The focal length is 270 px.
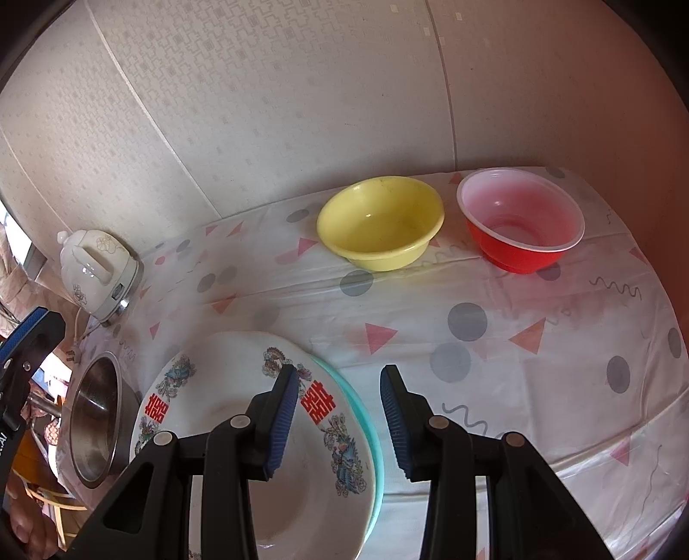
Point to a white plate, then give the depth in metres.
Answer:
(224, 387), 0.183 metres

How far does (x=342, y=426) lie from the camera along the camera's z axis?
130mm

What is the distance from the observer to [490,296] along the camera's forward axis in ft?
0.62

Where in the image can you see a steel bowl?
[94,409]

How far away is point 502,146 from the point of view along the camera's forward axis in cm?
29.4

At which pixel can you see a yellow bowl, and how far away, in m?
(378,224), 0.269 m

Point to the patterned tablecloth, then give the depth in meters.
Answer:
(495, 344), 0.168 meters

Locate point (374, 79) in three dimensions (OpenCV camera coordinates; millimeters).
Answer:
(44, -274, 239)

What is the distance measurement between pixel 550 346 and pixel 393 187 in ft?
0.69

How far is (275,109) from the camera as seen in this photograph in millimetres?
270

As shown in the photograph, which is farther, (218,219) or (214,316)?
(218,219)

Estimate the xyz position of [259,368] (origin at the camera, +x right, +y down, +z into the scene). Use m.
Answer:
(-0.055, 0.046, 0.172)

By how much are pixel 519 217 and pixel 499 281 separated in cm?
8.6

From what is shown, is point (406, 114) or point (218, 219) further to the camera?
point (218, 219)

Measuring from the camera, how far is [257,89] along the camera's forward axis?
24.3cm

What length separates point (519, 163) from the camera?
311 millimetres

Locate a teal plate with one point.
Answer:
[366,413]

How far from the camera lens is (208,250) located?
14.10 inches

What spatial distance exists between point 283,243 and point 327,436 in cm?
23.0

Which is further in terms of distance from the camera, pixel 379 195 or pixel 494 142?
pixel 494 142

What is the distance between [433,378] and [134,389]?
1.143 ft

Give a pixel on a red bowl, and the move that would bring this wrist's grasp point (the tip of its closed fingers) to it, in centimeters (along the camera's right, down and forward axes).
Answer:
[520,220], offset (18.3, -11.8, 8.4)

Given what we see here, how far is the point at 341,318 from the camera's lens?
222 mm
